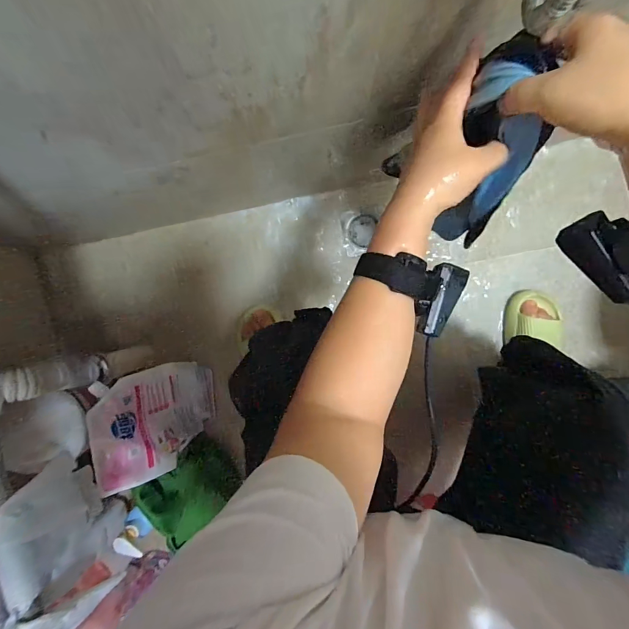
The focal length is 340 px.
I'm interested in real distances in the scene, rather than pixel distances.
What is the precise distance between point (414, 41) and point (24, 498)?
0.544 m

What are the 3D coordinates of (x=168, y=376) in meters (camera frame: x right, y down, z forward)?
(-0.289, 0.123, 0.680)

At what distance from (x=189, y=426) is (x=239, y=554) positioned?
0.601m

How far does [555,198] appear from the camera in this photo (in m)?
0.724

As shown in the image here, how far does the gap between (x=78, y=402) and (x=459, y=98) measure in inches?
27.69

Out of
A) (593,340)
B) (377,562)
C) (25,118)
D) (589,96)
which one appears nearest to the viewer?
(377,562)

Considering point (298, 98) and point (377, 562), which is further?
point (298, 98)

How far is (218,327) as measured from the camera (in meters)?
0.820

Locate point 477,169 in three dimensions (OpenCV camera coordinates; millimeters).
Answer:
(143, -127, 302)

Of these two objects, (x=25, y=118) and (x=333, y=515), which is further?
(x=25, y=118)

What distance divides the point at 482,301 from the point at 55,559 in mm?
778

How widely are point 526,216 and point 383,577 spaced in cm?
76.6

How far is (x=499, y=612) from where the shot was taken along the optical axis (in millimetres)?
187

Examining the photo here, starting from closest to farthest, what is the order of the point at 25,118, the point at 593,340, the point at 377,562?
the point at 377,562 → the point at 25,118 → the point at 593,340

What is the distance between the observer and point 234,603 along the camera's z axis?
0.154m

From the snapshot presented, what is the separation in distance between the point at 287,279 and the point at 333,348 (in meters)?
0.498

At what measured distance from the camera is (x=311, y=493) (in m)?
0.211

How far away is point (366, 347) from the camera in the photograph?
29.4 centimetres

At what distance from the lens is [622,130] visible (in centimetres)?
22.3

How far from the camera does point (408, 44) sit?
0.320 metres

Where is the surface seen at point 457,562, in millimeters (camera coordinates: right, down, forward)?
(93, 162, 225)

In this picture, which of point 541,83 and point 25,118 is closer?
point 541,83

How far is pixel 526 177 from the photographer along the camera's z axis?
28.27 inches
